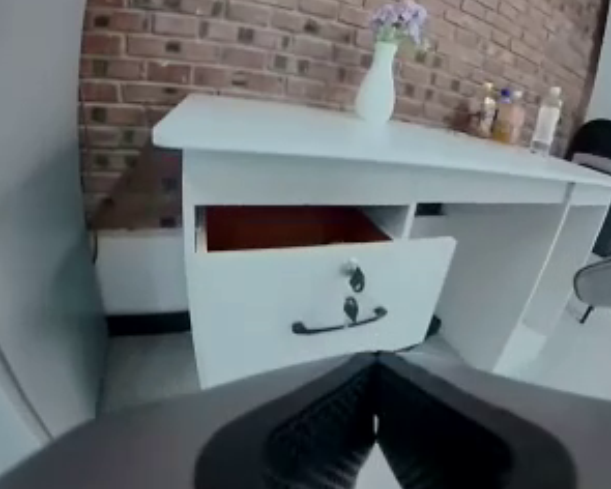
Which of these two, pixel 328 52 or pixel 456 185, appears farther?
pixel 328 52

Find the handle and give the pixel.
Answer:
[351,324]

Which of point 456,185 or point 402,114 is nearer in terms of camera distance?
point 456,185

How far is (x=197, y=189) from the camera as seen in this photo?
1.165 ft

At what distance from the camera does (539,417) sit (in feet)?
0.19

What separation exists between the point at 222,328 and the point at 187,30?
0.76m

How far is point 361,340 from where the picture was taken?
1.284 feet

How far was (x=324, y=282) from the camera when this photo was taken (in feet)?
1.07

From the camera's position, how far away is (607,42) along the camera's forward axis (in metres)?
0.93

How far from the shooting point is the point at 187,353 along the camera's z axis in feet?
3.47

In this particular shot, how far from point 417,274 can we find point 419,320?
0.08 metres

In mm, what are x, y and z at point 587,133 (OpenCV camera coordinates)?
(1405, -532, 1107)

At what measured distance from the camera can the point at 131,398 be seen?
2.925ft

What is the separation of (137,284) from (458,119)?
1.28 meters

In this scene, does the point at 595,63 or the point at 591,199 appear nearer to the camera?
the point at 591,199

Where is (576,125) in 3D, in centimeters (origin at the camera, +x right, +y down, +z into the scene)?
(151.3, -64.7, 125.8)

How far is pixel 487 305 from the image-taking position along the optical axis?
915 millimetres

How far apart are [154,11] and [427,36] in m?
0.83
